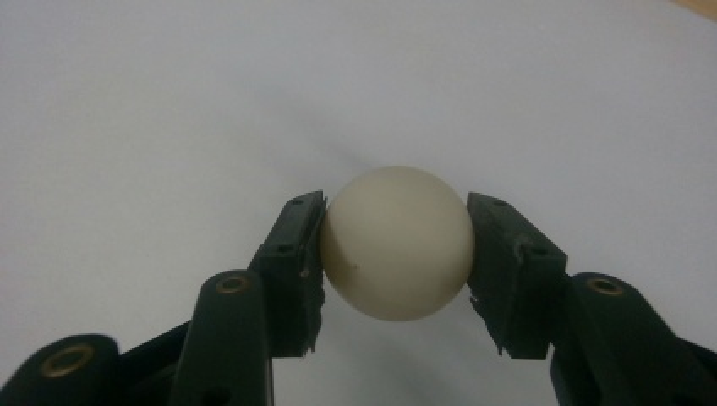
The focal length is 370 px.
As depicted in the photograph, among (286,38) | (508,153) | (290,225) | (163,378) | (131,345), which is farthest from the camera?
(286,38)

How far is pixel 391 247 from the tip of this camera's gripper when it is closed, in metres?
0.028

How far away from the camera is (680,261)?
18.7 cm

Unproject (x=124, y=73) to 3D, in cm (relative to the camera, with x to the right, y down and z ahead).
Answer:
(-13.4, -7.4, 21.0)

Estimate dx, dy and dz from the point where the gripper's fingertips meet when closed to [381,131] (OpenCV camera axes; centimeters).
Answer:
(0.4, -4.6, 9.3)

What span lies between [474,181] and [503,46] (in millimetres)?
101

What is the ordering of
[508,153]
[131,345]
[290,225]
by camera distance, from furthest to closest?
[508,153] > [131,345] > [290,225]

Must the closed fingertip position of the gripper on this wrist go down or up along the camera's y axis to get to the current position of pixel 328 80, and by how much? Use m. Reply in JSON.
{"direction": "up", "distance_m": 0.079}

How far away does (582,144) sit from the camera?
21.0 centimetres

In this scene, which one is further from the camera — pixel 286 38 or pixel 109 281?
pixel 286 38

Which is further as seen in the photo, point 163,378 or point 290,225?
point 290,225

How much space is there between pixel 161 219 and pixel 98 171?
4.4cm

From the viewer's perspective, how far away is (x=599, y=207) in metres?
0.196

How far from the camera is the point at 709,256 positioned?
189 mm

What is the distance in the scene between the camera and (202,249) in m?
0.175

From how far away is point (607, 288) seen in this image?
6.8 centimetres

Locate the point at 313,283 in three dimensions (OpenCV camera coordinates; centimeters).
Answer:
(-1.0, 1.9, 8.5)

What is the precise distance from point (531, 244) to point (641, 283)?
154 mm

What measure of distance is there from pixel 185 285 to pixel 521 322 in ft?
0.483

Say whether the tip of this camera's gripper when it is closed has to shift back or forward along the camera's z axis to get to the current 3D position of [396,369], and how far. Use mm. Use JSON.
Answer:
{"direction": "forward", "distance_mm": 49}

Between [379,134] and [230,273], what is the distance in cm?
14.6

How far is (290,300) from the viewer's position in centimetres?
7.6

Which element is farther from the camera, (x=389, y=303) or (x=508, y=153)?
(x=508, y=153)

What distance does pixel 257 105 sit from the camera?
0.207 meters

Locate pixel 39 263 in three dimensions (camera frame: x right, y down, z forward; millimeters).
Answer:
(-147, 28, 168)

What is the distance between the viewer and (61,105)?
199 mm

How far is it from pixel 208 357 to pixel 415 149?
0.167 meters
